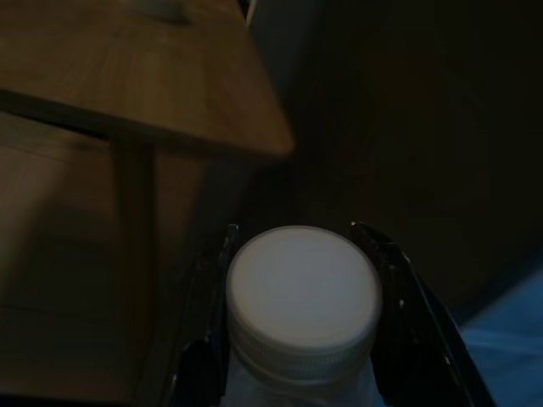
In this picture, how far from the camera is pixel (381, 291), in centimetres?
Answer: About 7.7 centimetres from the camera.
